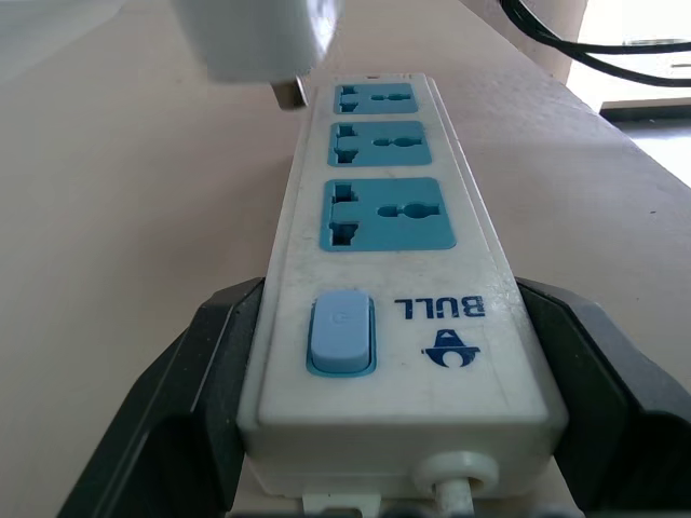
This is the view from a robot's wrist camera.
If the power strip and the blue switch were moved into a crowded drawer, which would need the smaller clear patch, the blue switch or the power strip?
The blue switch
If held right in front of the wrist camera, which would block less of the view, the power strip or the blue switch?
The blue switch
